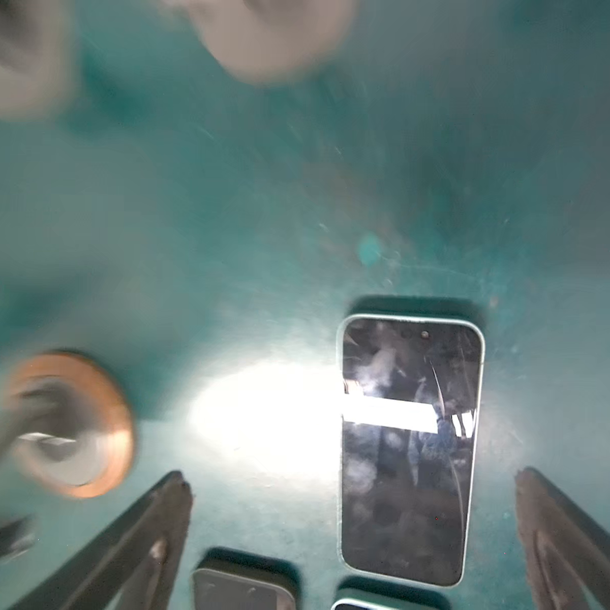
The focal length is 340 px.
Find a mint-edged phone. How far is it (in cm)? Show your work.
Location: (410, 448)
Edges: (402, 581), (413, 296)
Size in the image = √((413 - 402)² + (581 - 296)²) = 285 px
Real size ≈ 15.9 cm
Distance = focal length · real size / size in the image = 340 · 15.9 / 285 = 19.0 cm
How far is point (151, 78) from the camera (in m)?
0.181
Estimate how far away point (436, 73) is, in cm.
15.7
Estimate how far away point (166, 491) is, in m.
0.085
